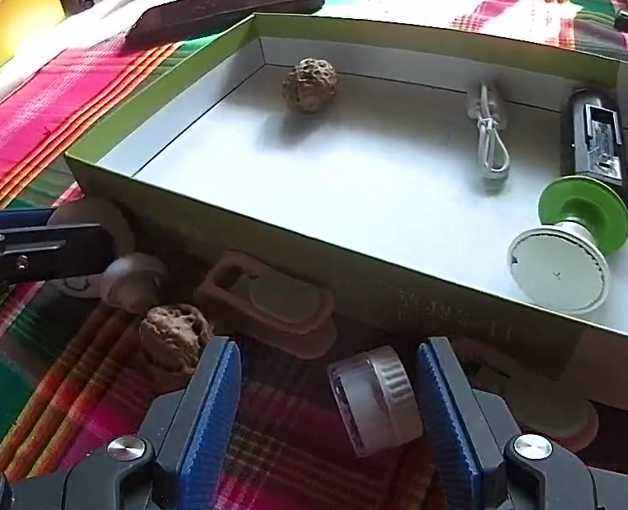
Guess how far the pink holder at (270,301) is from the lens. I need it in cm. About 15.0 cm
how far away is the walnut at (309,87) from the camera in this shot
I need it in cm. About 23.1 cm
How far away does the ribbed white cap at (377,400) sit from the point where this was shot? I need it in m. About 0.121 m
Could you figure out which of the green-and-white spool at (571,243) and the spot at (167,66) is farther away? The spot at (167,66)
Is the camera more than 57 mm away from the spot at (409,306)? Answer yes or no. Yes
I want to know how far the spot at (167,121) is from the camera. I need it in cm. About 24.3 cm
